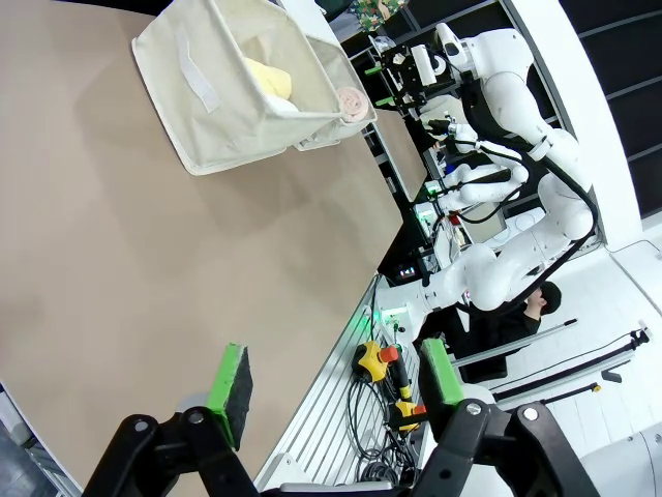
The camera's distance to pixel <261, 431> comes out to 0.37 m.
The camera's distance to the tan table seen at <134, 268> comes out to 0.32 m.
The camera's distance to pixel <625, 229> comes out to 3.79 m.
The camera's distance to pixel <522, 354> comes out to 3.43 m.
The camera's distance to pixel <537, 153> comes out to 0.67 m.
